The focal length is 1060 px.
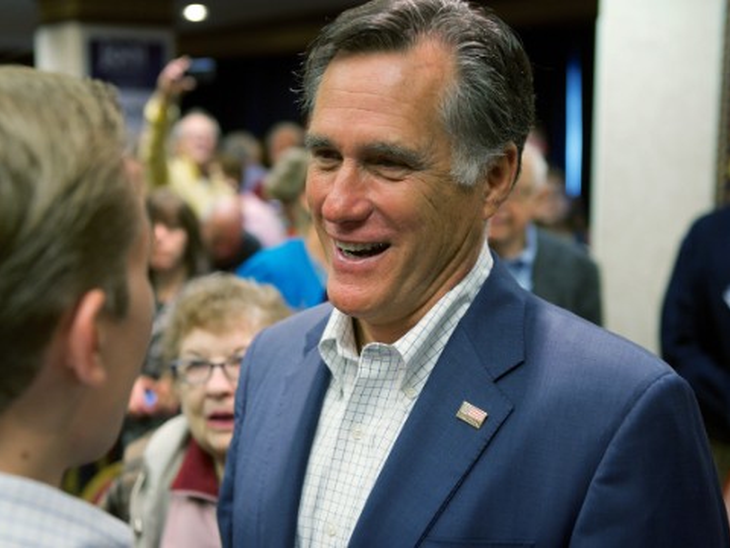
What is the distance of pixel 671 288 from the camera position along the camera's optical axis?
3.45 m

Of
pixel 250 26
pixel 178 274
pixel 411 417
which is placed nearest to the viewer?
pixel 411 417

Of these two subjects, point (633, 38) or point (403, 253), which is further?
point (633, 38)

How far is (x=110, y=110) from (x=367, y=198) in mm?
681

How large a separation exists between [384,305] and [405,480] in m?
0.27

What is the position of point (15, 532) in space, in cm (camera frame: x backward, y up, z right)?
(-87, -21, -29)

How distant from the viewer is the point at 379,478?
1532 millimetres

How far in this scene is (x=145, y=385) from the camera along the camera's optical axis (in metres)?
3.22

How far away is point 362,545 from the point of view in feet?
4.94

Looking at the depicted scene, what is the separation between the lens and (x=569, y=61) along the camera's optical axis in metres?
13.2

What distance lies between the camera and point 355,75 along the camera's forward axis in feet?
5.33

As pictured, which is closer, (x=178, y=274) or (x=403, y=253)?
(x=403, y=253)

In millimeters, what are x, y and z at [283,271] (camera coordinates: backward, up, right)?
(-3786, 8, -291)

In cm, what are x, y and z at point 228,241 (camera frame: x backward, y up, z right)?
(-530, 16, -68)

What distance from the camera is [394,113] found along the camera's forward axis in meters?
1.60

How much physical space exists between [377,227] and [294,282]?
7.02 feet

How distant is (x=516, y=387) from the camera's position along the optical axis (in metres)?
1.55

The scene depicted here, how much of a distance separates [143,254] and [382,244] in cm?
67

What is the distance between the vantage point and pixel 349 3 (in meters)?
12.8

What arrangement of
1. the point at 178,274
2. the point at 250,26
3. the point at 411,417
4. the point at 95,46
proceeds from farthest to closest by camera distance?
the point at 250,26 → the point at 95,46 → the point at 178,274 → the point at 411,417

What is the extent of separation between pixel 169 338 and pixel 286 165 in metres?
2.76

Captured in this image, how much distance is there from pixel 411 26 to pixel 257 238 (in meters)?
4.38

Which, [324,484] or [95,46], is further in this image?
[95,46]
